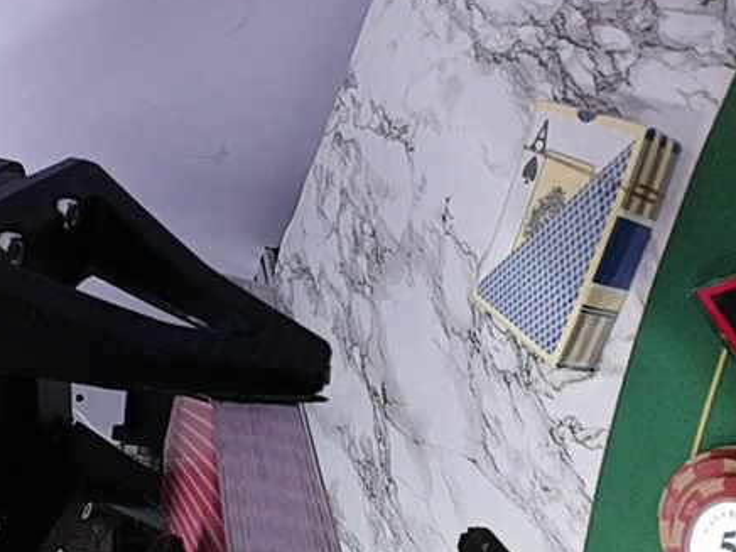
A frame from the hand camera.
Question: Tell me if the spot at pixel 721,478 is nearer to the camera than 26 cm.
Answer: yes

Question: Taking the spot at pixel 14,424 as the reference, how far behind it is the spot at pixel 296,59 in depth in centimetres? Number only.
Answer: 40.4

Question: Of the two, the spot at pixel 586,103 and the spot at pixel 346,507, which is closest to the camera?
Answer: spot at pixel 586,103

Question: Estimate the distance from the camera to the spot at pixel 17,115. (Unit: centimetres) Number only.
Answer: 49.2

Question: Determine whether the spot at pixel 640,368 is positioned at a distance of less than 10 cm from the camera.
Answer: no

